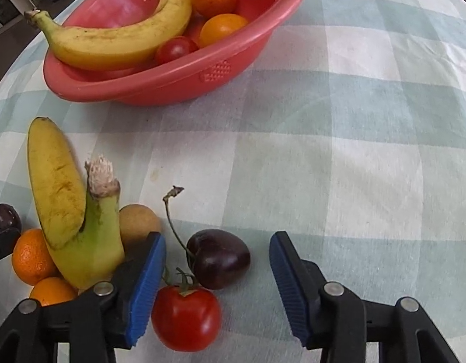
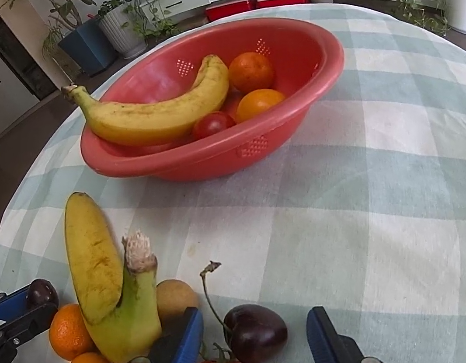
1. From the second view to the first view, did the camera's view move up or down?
Down.
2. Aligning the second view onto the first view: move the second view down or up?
Up.
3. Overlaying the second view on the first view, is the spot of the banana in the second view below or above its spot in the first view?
Below.
